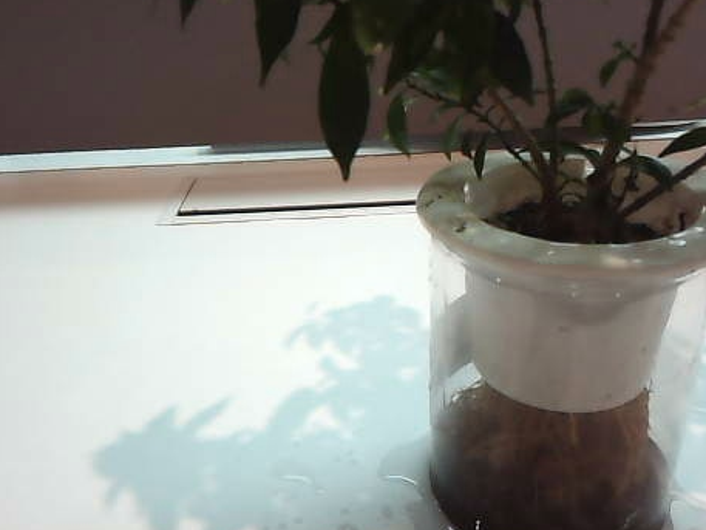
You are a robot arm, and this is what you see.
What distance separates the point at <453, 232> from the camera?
Roughly 229 mm.
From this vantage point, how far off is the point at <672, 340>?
Roughly 240 mm.
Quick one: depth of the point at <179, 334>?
Roughly 439 mm.
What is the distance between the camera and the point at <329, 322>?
Roughly 443 mm.
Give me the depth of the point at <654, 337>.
Roughly 234 mm.
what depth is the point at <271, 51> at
Roughly 174 mm.
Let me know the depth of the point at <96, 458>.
Roughly 341 mm.
